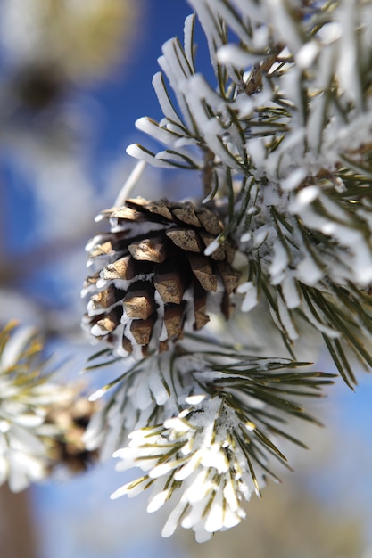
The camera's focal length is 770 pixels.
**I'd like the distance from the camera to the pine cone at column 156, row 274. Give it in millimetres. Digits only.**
213

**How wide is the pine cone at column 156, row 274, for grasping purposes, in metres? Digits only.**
0.05

